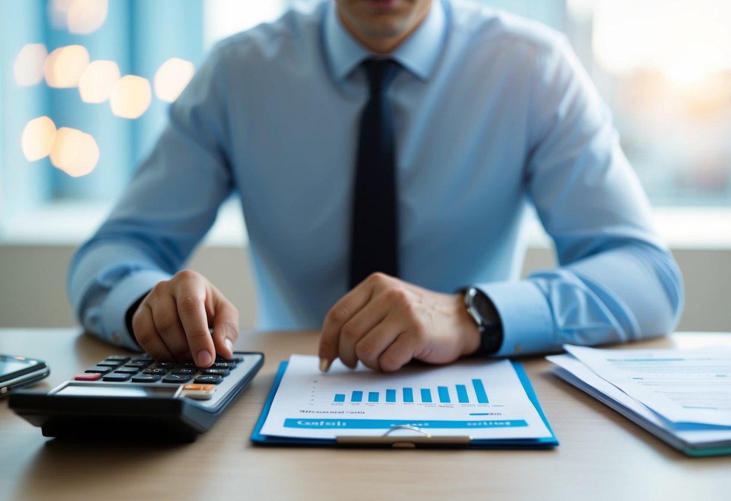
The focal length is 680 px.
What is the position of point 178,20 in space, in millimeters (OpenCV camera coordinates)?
(-647, -796, 2352)

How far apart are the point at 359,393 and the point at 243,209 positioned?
0.75 metres

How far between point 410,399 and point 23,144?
2.27 m

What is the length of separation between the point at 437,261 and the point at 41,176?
6.12ft

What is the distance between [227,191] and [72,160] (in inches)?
55.0

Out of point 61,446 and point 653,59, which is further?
point 653,59

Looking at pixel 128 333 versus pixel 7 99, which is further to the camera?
pixel 7 99

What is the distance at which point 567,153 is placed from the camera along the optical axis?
3.89 feet

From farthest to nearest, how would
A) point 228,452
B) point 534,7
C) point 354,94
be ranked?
point 534,7 > point 354,94 > point 228,452

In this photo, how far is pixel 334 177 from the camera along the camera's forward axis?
1277 mm

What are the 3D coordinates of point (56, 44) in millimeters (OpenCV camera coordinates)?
(-1103, -736, 2430)

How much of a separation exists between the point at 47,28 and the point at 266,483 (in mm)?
2420

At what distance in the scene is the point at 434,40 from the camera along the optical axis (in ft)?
4.19

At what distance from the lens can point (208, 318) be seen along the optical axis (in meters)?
0.78

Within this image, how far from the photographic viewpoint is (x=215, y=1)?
2387 mm

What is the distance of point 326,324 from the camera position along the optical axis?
0.77 m

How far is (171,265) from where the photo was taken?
128 cm

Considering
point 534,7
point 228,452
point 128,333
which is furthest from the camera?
point 534,7

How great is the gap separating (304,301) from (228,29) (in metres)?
1.44

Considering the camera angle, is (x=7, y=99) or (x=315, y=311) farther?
(x=7, y=99)

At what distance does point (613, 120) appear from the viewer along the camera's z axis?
2475 mm

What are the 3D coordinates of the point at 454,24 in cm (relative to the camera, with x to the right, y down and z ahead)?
(17, -43, 131)

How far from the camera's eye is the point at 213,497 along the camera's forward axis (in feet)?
1.57
